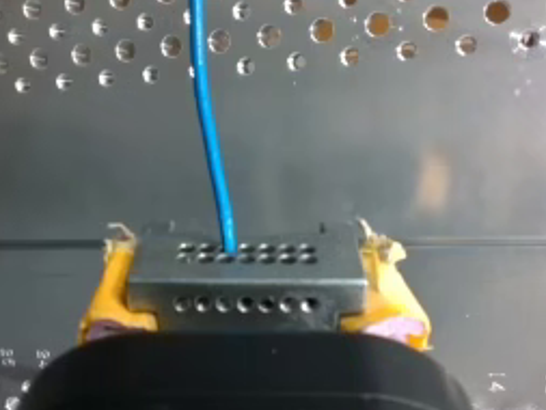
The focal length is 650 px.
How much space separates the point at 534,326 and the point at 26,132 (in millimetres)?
222

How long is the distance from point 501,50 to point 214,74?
10.5 centimetres

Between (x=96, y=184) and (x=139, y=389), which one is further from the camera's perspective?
(x=96, y=184)

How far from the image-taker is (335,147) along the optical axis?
250mm

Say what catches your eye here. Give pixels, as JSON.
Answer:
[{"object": "connector", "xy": [242, 270]}]

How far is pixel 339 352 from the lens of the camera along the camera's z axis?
85 mm

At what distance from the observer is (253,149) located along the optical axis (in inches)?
10.18

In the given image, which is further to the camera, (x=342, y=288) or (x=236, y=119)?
(x=236, y=119)

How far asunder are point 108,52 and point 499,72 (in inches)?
5.95

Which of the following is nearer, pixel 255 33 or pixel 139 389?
pixel 139 389

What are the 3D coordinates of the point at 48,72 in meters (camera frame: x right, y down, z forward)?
(-0.096, -0.056, 0.277)

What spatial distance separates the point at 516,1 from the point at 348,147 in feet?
0.244

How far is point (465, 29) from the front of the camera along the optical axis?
232mm

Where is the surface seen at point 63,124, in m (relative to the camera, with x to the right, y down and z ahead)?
(-0.090, -0.035, 0.279)

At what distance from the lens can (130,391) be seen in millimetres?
77

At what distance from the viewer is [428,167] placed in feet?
0.794

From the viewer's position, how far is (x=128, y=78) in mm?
268

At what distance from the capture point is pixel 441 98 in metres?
0.237
